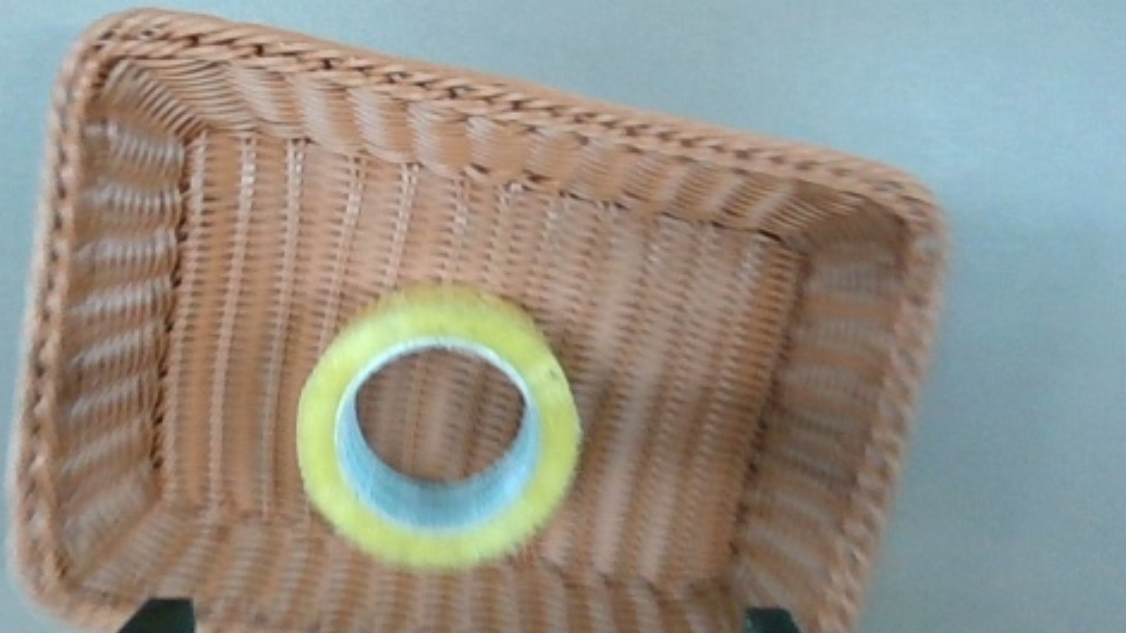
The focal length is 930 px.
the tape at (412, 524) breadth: 11 centimeters
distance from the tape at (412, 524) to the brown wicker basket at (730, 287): 17 centimeters
